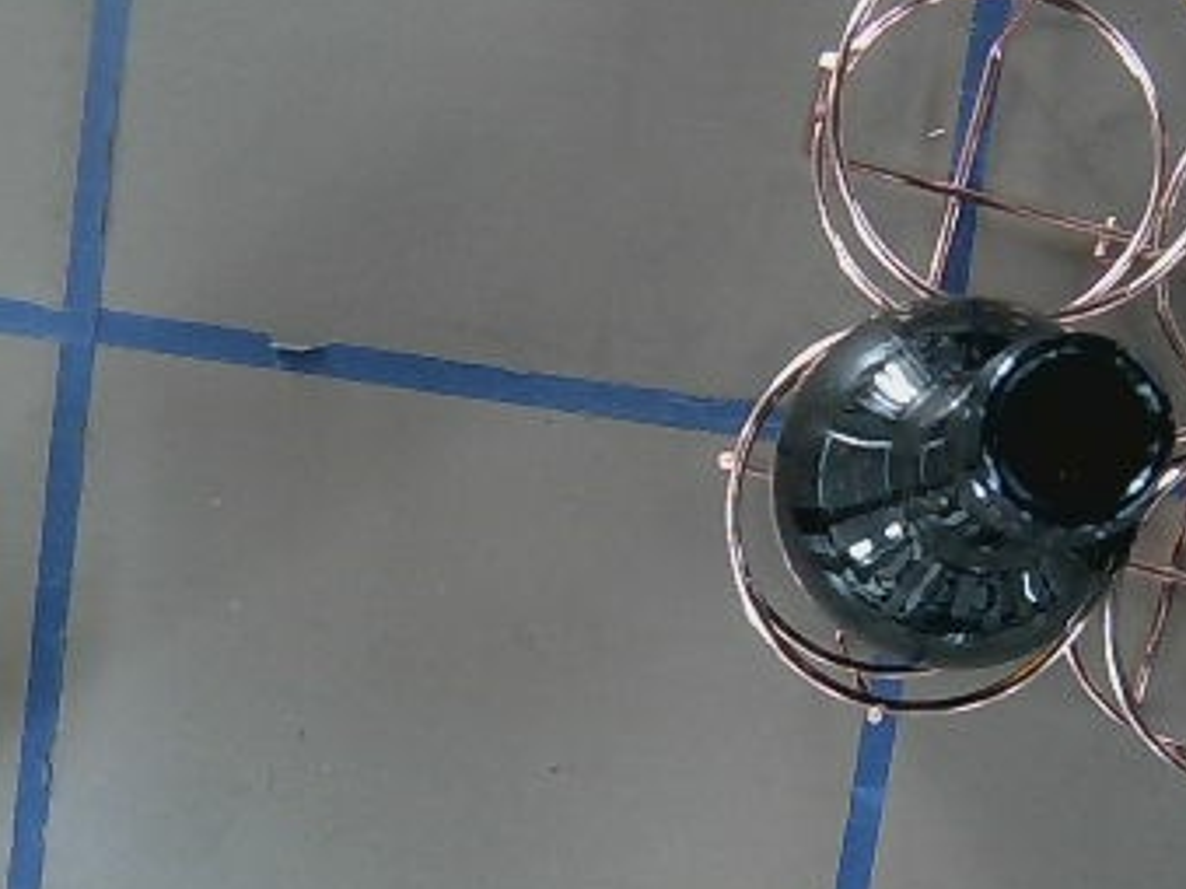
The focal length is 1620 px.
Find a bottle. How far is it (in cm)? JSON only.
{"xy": [977, 449], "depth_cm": 21.2}
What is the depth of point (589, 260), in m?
0.458
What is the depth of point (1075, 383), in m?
0.211
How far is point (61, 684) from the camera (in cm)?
47.6
